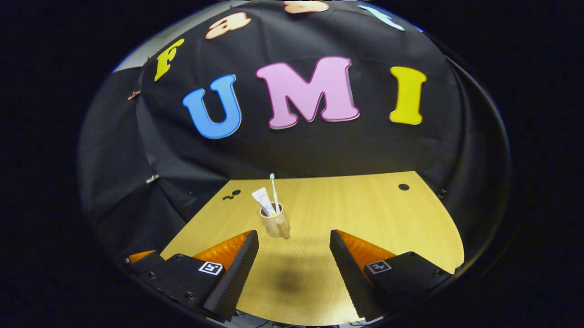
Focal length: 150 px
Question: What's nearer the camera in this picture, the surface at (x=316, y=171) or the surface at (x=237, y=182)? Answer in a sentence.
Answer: Of the two, the surface at (x=316, y=171) and the surface at (x=237, y=182), the one nearest the camera is the surface at (x=316, y=171).

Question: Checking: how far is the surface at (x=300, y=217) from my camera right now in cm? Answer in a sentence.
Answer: Relative to the camera, the surface at (x=300, y=217) sits at a depth of 53.9 centimetres.

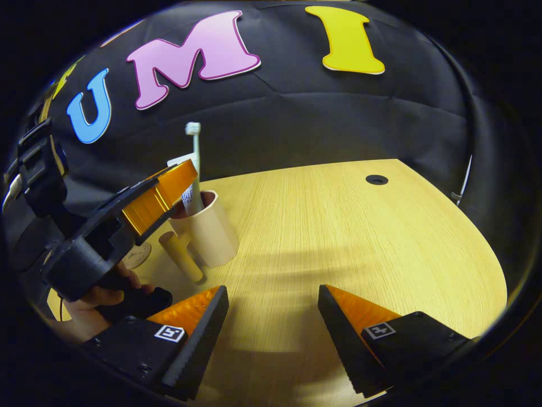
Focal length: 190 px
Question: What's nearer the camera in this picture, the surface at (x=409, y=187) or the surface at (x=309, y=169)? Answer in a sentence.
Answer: Of the two, the surface at (x=409, y=187) and the surface at (x=309, y=169), the one nearest the camera is the surface at (x=409, y=187).

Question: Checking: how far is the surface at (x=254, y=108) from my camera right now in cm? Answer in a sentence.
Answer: Relative to the camera, the surface at (x=254, y=108) sits at a depth of 38.8 centimetres.

